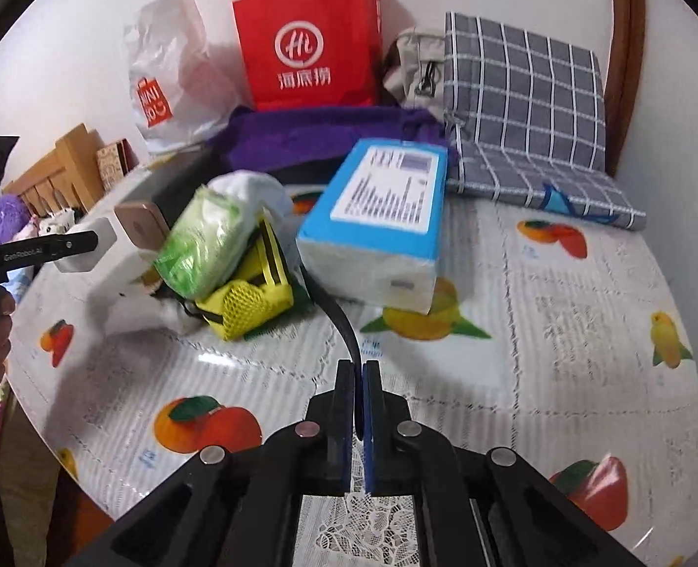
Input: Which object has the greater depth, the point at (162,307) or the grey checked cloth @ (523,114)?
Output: The grey checked cloth @ (523,114).
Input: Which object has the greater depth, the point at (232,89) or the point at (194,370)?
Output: The point at (232,89).
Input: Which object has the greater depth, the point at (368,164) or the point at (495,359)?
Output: The point at (368,164).
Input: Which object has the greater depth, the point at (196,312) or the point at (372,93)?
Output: The point at (372,93).
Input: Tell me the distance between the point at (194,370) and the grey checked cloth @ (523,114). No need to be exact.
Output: 49cm.
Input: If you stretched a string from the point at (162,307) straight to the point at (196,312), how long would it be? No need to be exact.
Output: 3cm.
